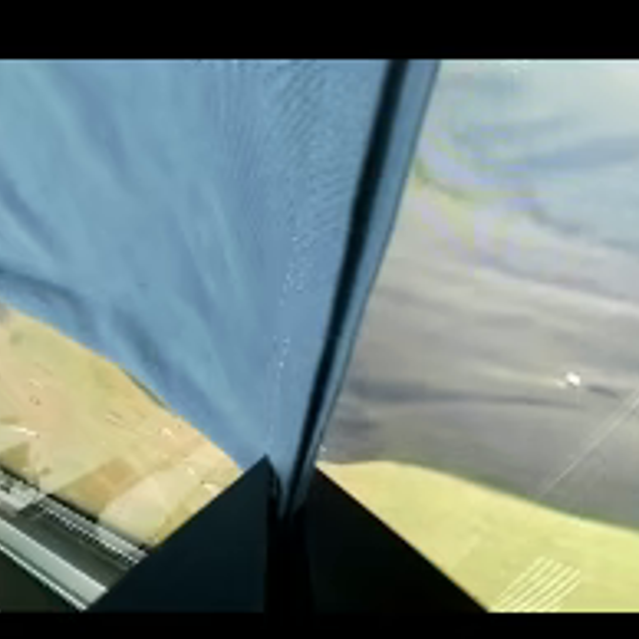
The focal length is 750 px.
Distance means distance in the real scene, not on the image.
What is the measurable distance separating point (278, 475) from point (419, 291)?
9.3cm

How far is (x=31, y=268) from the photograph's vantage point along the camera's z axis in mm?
369

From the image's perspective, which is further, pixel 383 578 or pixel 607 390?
pixel 607 390

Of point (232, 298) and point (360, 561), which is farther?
point (232, 298)

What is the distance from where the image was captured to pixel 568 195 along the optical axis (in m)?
0.187

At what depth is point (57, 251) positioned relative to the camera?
349 mm

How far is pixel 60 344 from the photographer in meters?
0.391

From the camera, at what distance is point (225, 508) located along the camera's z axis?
13.0cm

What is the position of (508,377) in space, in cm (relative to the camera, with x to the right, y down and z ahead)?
(5.3, 1.6, 21.6)

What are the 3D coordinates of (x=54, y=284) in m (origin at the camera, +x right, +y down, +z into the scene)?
(-0.130, -0.017, 0.364)

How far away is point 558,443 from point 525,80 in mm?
96

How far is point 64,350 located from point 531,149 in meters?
0.282

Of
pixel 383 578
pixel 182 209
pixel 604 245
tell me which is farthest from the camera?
pixel 182 209

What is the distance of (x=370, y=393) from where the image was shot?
9.96 inches

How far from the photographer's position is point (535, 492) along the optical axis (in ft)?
0.734

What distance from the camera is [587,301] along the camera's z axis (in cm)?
19.3

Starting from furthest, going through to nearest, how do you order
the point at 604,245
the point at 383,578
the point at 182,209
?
1. the point at 182,209
2. the point at 604,245
3. the point at 383,578

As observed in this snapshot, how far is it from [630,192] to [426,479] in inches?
4.50

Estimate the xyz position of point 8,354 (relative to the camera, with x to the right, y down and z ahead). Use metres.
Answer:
(-0.186, 0.020, 0.441)

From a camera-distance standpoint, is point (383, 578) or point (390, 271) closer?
point (383, 578)

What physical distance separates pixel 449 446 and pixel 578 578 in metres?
0.053

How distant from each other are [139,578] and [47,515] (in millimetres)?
436

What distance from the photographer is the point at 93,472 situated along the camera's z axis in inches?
16.77
